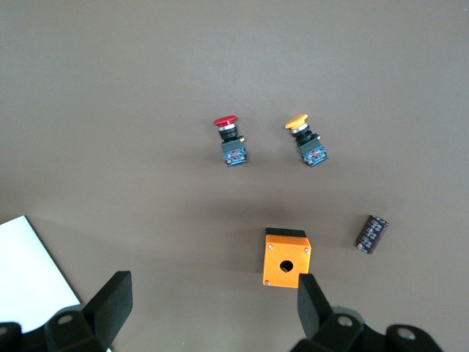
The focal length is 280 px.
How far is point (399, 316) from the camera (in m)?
0.537
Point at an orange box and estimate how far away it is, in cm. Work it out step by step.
Location: (287, 257)
Endpoints: (285, 287), (289, 229)
Size in pixels = sqrt((289 - 285)^2 + (287 - 229)^2) = 58 px
True size ≈ 9.7 cm
Depth = focal length * true size / size in pixels = 280 * 9.7 / 58 = 46.8 cm
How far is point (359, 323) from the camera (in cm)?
10.4
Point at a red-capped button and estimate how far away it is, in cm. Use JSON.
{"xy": [227, 120], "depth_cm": 44.5}
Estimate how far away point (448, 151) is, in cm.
46.1
